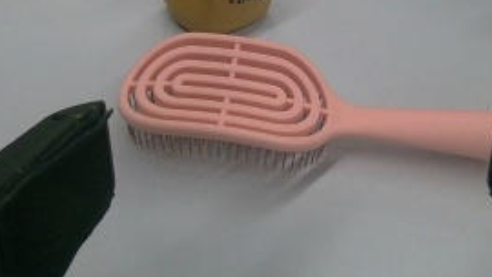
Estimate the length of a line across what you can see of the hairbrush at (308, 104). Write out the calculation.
Actual span ≈ 5.6 cm
Edges: (300, 166), (314, 68)
Span in the image = √((314 − 300)² + (166 − 68)²) = 99 px
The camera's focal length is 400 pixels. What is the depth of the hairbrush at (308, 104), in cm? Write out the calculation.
Distance from the camera = focal length × actual span ÷ span in the image = 400 × 5.6 ÷ 99 = 22.6 cm
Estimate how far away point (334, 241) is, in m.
0.191
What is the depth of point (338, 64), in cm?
28.9
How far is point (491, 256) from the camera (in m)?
0.193
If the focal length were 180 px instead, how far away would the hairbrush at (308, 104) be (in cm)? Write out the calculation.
Distance from the camera = focal length × actual span ÷ span in the image = 180 × 5.6 ÷ 99 = 10.2 cm
